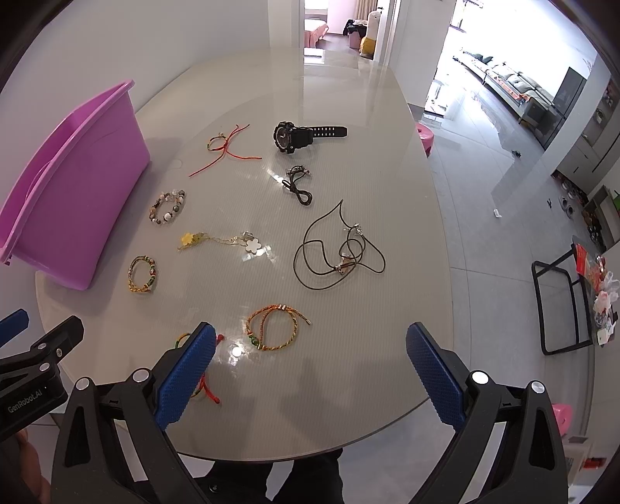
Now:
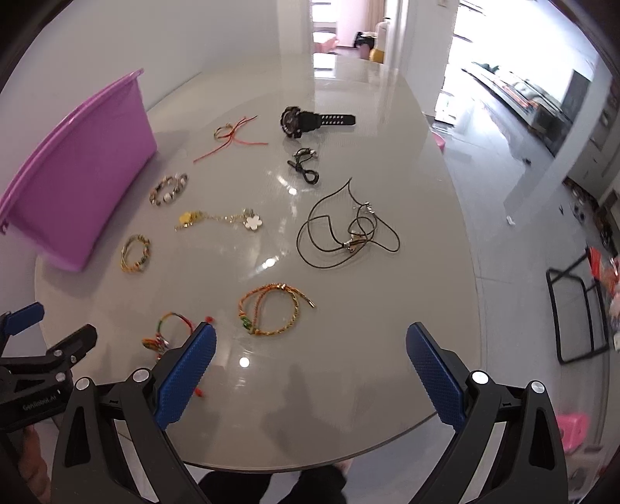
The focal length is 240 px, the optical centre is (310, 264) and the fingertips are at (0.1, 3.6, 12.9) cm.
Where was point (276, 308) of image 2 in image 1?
[278, 327]
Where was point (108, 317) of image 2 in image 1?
[121, 335]
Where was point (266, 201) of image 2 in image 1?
[264, 222]
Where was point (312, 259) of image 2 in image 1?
[308, 282]
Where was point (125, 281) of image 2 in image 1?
[135, 301]
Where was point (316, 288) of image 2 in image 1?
[311, 307]
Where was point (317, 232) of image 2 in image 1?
[311, 255]
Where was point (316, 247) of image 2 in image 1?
[310, 270]
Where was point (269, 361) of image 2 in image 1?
[275, 371]
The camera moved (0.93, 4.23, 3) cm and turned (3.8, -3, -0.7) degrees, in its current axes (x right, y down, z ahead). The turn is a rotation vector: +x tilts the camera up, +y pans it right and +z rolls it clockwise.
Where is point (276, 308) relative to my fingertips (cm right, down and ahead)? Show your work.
Match in image 1: (278, 327)
Lens distortion: small
Corrected for the turn = (278, 327) rotated by (-3.8, 3, 0.7) degrees = (289, 344)
Disparity in y = 344 − 308 = 36 px
Pixels from centre = 344 − 264 = 80 px
Depth = (focal length × move down − pixels from centre × move ahead) ÷ disparity = (240 × 4.23 − 80 × 3) ÷ 36 = (1015.2 − 240) ÷ 36 = 775.2 ÷ 36 = 21.5 cm
Right of the camera = (x − centre x) × depth ÷ focal length = (276 − 310) × 21.5 ÷ 240 = -3.0 cm
Down from the camera = (y − centre y) × depth ÷ focal length = (308 − 264) × 21.5 ÷ 240 = 3.9 cm
Offset = (right, down, depth) − fingertips = (-3.0, 3.9, 21.5) − (0.1, 3.6, 12.9) = (-3.1, 0.3, 8.6) cm
Between the fingers? no
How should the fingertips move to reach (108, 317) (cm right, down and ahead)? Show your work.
Match in image 1: (121, 335)
Lens distortion: too large to triangulate
Depth ≈ 20.8 cm
Right of the camera ≈ -24.6 cm
Down from the camera ≈ 6.4 cm
Offset = (right, down, depth) − fingertips = (-24.6, 6.4, 20.8) − (0.1, 3.6, 12.9) = (-24.7, 2.8, 7.9) cm
Between the fingers? no
